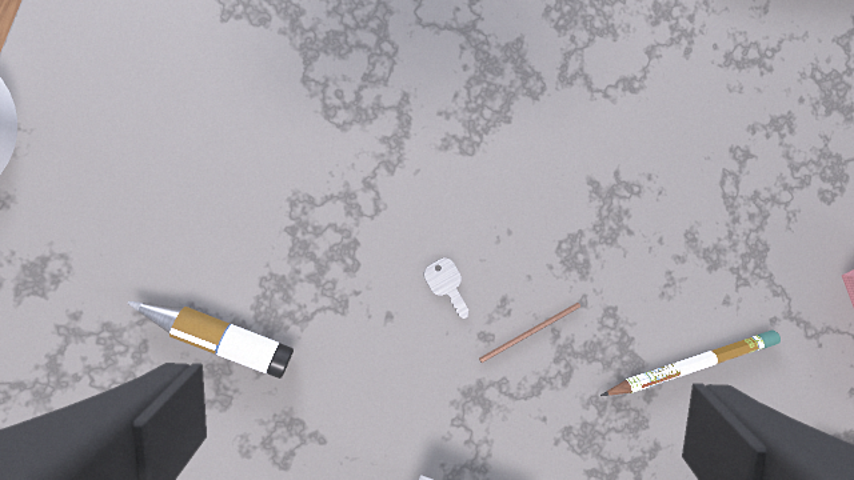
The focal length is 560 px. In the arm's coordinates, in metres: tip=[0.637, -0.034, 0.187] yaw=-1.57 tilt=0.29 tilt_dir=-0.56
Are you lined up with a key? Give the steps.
Key: at (446, 283)
Going straight down, the gripper lands at: (378, 303)
Offset right in the image ≈ 0.039 m
Offset up in the image ≈ 0.014 m
Image right, in the arm's axes = (cos(yaw), sin(yaw)) = (cos(-1.57), sin(-1.57)) = (0.001, -1.000)
Image up, in the arm's axes = (-sin(yaw), cos(yaw)) = (1.000, 0.001)
Move = offset right × image right + offset up × image up = 0.039 × (0.001, -1.000) + 0.014 × (1.000, 0.001) = (0.014, -0.039) m
Target = tip + move = (0.637, -0.034) + (0.014, -0.039) = (0.651, -0.073) m
Distance to move = √(0.014² + (-0.039)²) = 0.041 m
Lined up (within 0.02 m)? 0.041 ≥ 0.02, so no
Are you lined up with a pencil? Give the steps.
Pencil: at (695, 363)
Going straight down, the gripper lands at: (378, 303)
Offset right in the image ≈ 0.197 m
Offset up in the image ≈ -0.031 m
Image right, in the arm's axes = (cos(yaw), sin(yaw)) = (cos(-1.57), sin(-1.57)) = (0.001, -1.000)
Image up, in the arm's axes = (-sin(yaw), cos(yaw)) = (1.000, 0.001)
Move = offset right × image right + offset up × image up = 0.197 × (0.001, -1.000) + (-0.031) × (1.000, 0.001) = (-0.031, -0.197) m
Target = tip + move = (0.637, -0.034) + (-0.031, -0.197) = (0.606, -0.231) m
Distance to move = √((-0.031)² + (-0.197)²) = 0.199 m
Lined up (within 0.02 m)? 0.199 ≥ 0.02, so no
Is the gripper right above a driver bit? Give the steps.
Driver bit: at (529, 332)
Going straight down, the gripper lands at: (378, 303)
Offset right in the image ≈ 0.091 m
Offset up in the image ≈ -0.015 m
Image right, in the arm's axes = (cos(yaw), sin(yaw)) = (cos(-1.57), sin(-1.57)) = (0.001, -1.000)
Image up, in the arm's axes = (-sin(yaw), cos(yaw)) = (1.000, 0.001)
Move = offset right × image right + offset up × image up = 0.091 × (0.001, -1.000) + (-0.015) × (1.000, 0.001) = (-0.015, -0.091) m
Target = tip + move = (0.637, -0.034) + (-0.015, -0.091) = (0.622, -0.125) m
Distance to move = √((-0.015)² + (-0.091)²) = 0.092 m
Lined up (within 0.02 m)? 0.092 ≥ 0.02, so no
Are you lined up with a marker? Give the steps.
Marker: at (219, 338)
Going straight down, the gripper lands at: (378, 303)
Offset right in the image ≈ -0.085 m
Offset up in the image ≈ -0.019 m
Image right, in the arm's axes = (cos(yaw), sin(yaw)) = (cos(-1.57), sin(-1.57)) = (0.001, -1.000)
Image up, in the arm's axes = (-sin(yaw), cos(yaw)) = (1.000, 0.001)
Move = offset right × image right + offset up × image up = -0.085 × (0.001, -1.000) + (-0.019) × (1.000, 0.001) = (-0.019, 0.085) m
Target = tip + move = (0.637, -0.034) + (-0.019, 0.085) = (0.618, 0.051) m
Distance to move = √((-0.019)² + 0.085²) = 0.087 m
Lined up (within 0.02 m)? 0.087 ≥ 0.02, so no
